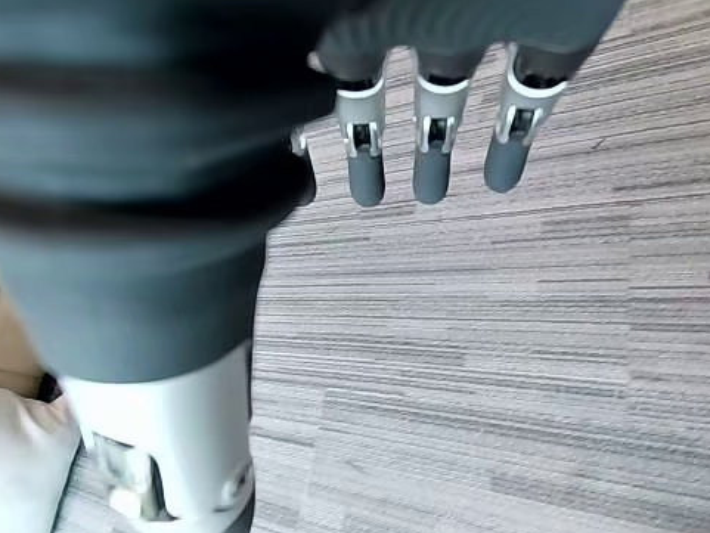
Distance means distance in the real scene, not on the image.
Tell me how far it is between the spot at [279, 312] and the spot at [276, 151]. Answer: approximately 82 centimeters
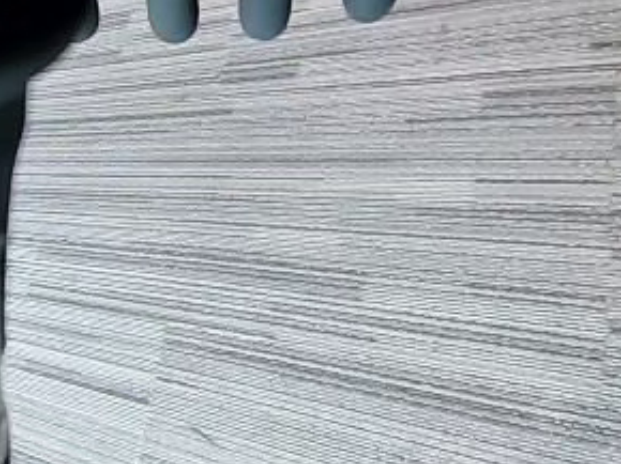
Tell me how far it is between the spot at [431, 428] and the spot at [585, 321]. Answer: approximately 15 centimeters
